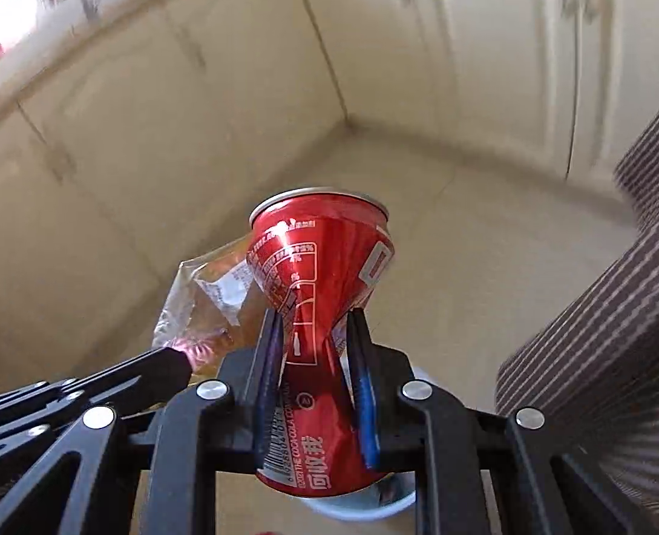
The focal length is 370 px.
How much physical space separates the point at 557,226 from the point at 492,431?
3.177 feet

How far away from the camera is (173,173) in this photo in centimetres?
91.6

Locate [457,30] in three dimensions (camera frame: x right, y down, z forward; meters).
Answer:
(0.303, -0.533, 0.694)

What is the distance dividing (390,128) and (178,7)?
74.5cm

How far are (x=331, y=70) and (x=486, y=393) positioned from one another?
3.442 feet

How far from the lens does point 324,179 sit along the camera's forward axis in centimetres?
123.2

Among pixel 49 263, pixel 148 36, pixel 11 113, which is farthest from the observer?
pixel 49 263

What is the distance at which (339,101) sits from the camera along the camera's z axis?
3.962 feet

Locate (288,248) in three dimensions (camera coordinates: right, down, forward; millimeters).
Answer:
(-13, -6, 118)

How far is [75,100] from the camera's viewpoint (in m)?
0.64

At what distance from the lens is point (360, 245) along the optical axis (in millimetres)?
120

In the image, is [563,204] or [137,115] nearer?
[137,115]

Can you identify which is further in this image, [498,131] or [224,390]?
[498,131]

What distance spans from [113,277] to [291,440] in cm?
100.5

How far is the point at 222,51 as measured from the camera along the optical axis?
0.84 m

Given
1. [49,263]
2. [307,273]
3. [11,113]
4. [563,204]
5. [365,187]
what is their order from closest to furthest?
[307,273]
[11,113]
[49,263]
[563,204]
[365,187]

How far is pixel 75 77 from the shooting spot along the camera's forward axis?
611 millimetres

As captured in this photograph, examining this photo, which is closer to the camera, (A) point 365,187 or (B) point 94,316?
(B) point 94,316

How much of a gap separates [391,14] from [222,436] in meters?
0.99

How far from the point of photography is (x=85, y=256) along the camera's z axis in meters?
0.83

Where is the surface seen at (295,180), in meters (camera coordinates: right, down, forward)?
(-0.114, -0.295, 1.236)

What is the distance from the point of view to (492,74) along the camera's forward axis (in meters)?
0.72

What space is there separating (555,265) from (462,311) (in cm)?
26.8
